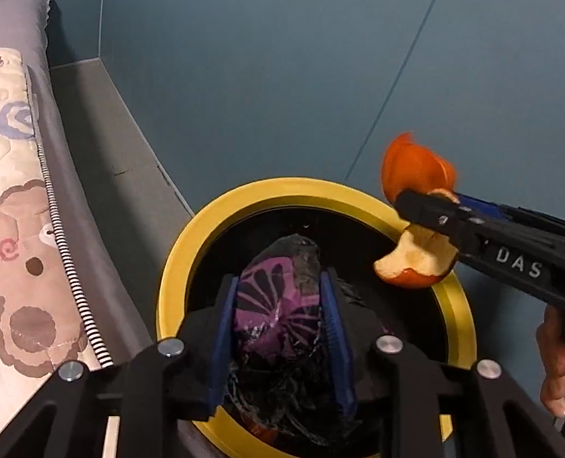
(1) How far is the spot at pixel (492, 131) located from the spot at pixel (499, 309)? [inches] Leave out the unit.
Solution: 8.1
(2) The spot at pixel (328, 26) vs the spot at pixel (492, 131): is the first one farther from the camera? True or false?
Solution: true
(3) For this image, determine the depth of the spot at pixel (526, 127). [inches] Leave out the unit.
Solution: 9.8
